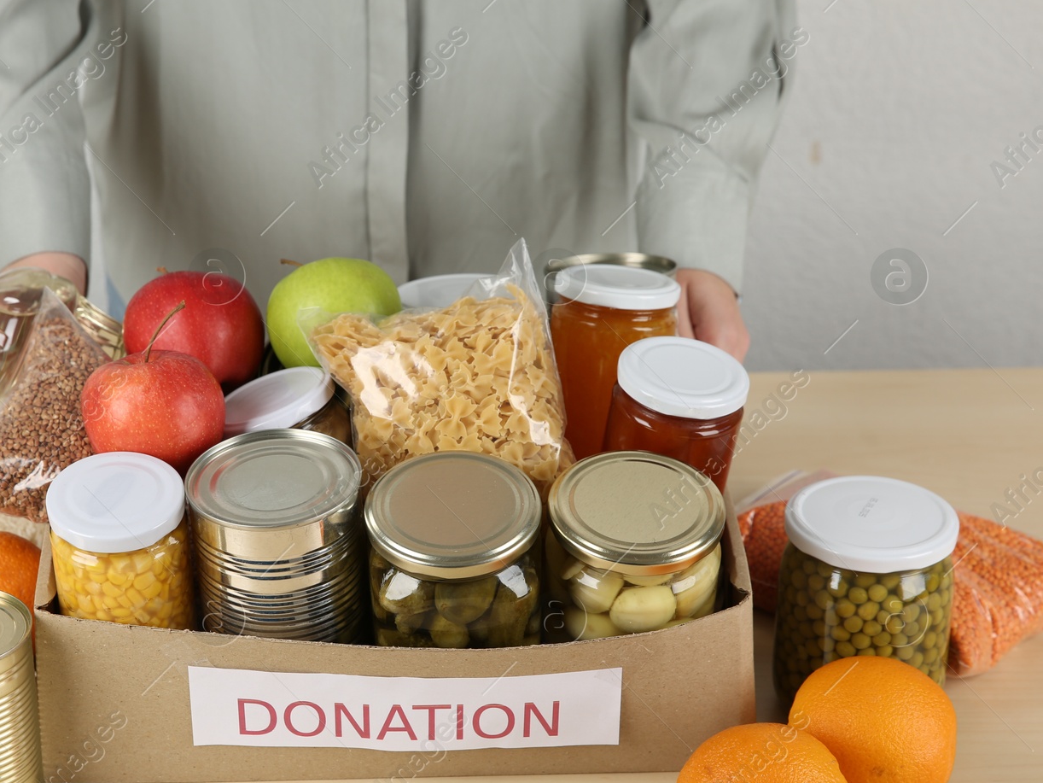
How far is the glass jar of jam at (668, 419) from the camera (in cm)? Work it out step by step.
Edge pixels: (629, 345), (722, 491)
Physical size: about 12.0 cm
Size in the image = sqrt((722 - 629)^2 + (491 - 345)^2) = 173 px
Focal length: about 1070 px
Distance = focal length * physical size / size in the image = 1070 * 12.0 / 173 = 74.2 cm
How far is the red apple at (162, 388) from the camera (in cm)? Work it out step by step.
Edge pixels: (96, 453), (205, 365)
Physical size: about 9.5 cm
Size in the image = sqrt((205 - 96)^2 + (453 - 365)^2) = 140 px
Distance = focal length * physical size / size in the image = 1070 * 9.5 / 140 = 72.6 cm
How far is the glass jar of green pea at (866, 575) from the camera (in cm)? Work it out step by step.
Edge pixels: (791, 498), (791, 703)
Physical size: about 13.8 cm
Size in the image = 703 - 498 = 205 px
Distance = focal length * physical size / size in the image = 1070 * 13.8 / 205 = 72.0 cm
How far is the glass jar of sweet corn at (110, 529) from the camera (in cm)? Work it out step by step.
Edge pixels: (121, 451), (121, 623)
Physical size: about 10.8 cm
Size in the image = 623 - 451 = 172 px
Distance = focal length * physical size / size in the image = 1070 * 10.8 / 172 = 67.2 cm
